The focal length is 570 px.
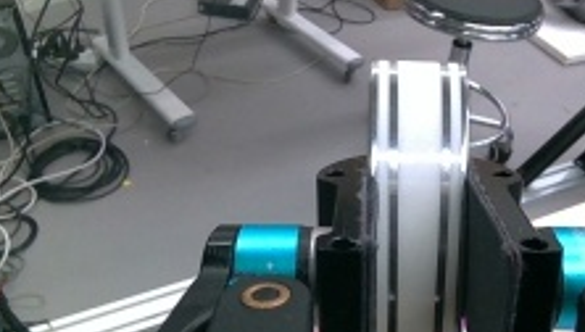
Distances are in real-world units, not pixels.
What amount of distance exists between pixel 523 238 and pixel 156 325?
3.673ft

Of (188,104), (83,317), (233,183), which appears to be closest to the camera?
(83,317)

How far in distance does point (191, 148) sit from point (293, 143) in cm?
26.6

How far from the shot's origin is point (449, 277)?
0.086 metres

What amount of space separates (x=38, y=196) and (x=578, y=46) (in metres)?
1.799

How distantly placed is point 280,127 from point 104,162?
0.458 meters

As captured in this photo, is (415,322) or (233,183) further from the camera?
(233,183)

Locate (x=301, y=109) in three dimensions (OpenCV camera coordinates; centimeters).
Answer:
(3.2, -16.3, 167.4)

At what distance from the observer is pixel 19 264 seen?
1.217 metres

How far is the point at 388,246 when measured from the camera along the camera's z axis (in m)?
0.085

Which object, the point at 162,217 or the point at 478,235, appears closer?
the point at 478,235

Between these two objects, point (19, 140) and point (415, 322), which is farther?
point (19, 140)

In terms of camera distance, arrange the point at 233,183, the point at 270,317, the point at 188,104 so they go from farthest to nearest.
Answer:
the point at 188,104
the point at 233,183
the point at 270,317

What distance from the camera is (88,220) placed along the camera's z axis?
131.7 cm

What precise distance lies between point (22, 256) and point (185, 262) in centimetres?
32.9

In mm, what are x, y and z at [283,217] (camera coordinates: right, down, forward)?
(-17, 120, 1336)

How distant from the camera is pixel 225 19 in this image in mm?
2091

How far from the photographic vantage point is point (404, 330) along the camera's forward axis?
0.278 feet

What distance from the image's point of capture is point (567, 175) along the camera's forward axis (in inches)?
58.76

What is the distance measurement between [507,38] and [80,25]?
1.363 m

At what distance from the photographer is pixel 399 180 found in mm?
84

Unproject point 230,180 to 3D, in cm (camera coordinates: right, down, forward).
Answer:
(-14.6, 3.7, 142.8)

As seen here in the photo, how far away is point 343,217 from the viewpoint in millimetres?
83
